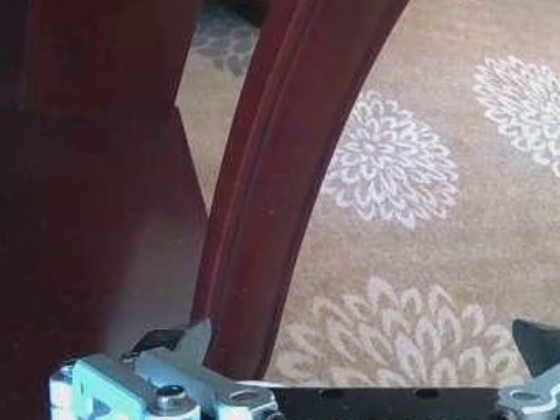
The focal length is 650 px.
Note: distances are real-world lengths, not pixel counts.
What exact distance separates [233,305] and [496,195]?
70.5 centimetres

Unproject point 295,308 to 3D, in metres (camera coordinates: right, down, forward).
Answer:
(0.020, 0.120, 0.796)

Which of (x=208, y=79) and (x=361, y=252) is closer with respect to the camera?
(x=361, y=252)

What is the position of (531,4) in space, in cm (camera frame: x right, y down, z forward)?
(70.4, -57.8, 173.1)

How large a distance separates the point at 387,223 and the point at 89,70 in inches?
18.20

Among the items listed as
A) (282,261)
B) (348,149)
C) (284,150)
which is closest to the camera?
(284,150)

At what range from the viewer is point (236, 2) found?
121.5 centimetres

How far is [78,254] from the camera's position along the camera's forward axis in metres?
0.665

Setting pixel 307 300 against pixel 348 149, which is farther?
pixel 348 149

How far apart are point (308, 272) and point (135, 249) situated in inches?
9.54

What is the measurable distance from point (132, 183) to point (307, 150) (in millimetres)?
373

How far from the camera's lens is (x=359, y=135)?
1.068 meters

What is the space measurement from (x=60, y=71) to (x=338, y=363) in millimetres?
464

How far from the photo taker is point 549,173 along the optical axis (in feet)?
3.870

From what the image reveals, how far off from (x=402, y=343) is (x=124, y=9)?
0.516 metres

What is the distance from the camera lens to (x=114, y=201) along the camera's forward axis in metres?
0.723

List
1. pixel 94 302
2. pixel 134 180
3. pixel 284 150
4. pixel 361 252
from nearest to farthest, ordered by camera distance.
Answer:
pixel 284 150, pixel 94 302, pixel 134 180, pixel 361 252

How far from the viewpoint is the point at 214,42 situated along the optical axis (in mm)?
1113

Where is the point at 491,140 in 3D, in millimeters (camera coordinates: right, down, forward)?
(402, -131, 1191)

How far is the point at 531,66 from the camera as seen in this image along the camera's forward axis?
1.459 meters

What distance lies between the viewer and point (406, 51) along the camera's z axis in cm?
131.5

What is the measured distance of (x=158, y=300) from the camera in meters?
0.661

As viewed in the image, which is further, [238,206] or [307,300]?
[307,300]
